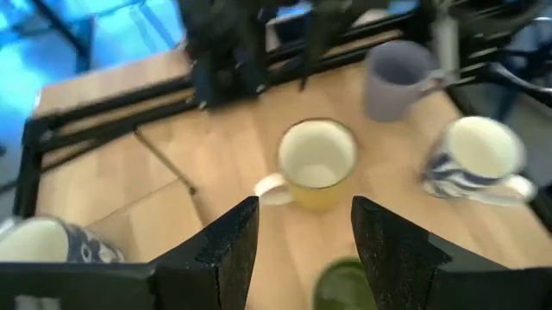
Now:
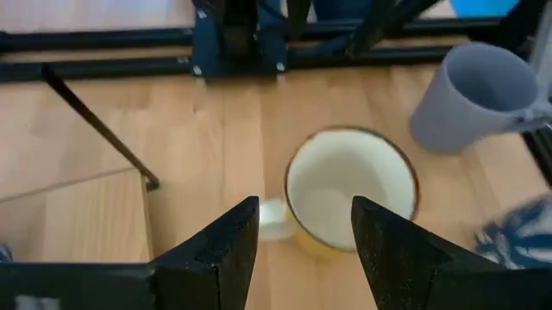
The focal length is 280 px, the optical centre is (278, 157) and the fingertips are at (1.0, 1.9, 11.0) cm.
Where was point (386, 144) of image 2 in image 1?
[336, 125]
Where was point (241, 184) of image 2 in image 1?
[252, 177]
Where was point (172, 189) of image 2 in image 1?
[205, 191]
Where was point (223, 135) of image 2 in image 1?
[231, 146]
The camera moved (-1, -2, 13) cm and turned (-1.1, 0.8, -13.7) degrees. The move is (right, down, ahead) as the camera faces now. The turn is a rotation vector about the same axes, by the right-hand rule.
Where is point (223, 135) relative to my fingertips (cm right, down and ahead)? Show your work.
Match in image 1: (231, 146)
Lens distortion: small
Without the rotation = (231, 146) rotated by (1.1, -0.8, 13.7) degrees = (232, 129)
Shift in x = 232 - 223 = 9 px, too small to triangulate
Depth ≈ 34.2 cm
Right of the camera = (x - centre x) · depth / focal length = (223 - 278) · 34.2 / 280 = -6.7 cm
Down from the camera = (y - centre y) · depth / focal length = (135 - 157) · 34.2 / 280 = -2.7 cm
Offset = (right, down, depth) - fingertips = (-6.7, -2.7, 34.2) - (1.0, 1.9, 11.0) = (-7.7, -4.6, 23.2) cm
Is that point where the fingertips would close? no
